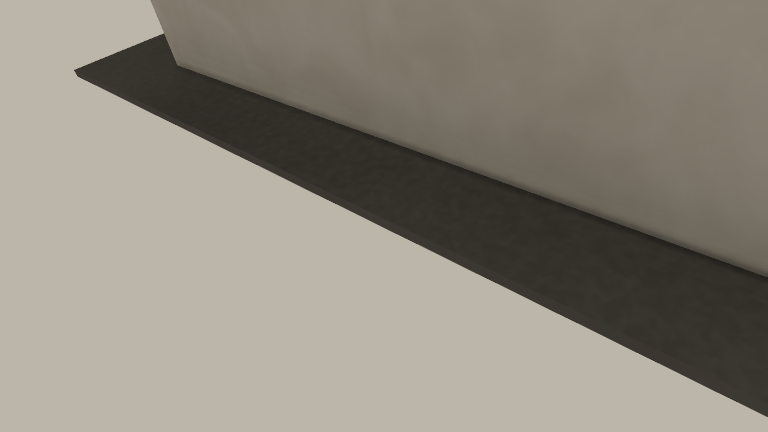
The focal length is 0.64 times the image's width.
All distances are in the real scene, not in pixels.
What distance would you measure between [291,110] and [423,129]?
2.877 feet

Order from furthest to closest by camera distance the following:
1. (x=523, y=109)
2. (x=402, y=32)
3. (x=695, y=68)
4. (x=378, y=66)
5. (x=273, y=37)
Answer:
1. (x=273, y=37)
2. (x=378, y=66)
3. (x=402, y=32)
4. (x=523, y=109)
5. (x=695, y=68)

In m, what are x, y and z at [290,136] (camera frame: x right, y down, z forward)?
(-0.455, -0.387, 2.401)

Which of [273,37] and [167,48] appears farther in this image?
[167,48]

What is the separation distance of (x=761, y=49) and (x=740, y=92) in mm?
111

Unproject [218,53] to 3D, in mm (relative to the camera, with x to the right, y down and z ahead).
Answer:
(-955, -938, 2848)

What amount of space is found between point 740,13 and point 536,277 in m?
0.85

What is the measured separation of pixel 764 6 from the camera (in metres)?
1.09

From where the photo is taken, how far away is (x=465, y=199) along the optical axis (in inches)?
73.75

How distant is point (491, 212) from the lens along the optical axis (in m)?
1.80

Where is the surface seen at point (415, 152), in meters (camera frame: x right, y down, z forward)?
(0.138, -0.278, 2.158)

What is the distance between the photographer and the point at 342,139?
2318mm

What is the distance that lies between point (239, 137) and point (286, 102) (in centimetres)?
35.4

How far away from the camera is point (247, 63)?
2696mm

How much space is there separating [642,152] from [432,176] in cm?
78.6

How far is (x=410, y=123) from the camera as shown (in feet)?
6.85

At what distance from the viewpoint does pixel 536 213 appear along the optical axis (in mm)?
1765

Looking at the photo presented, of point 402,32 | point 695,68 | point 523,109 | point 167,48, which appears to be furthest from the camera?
point 167,48

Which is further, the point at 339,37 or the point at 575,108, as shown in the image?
the point at 339,37

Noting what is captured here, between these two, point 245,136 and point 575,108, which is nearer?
point 575,108

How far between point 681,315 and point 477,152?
89.0 centimetres

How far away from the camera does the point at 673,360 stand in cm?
128.8

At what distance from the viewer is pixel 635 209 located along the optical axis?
159.9 centimetres
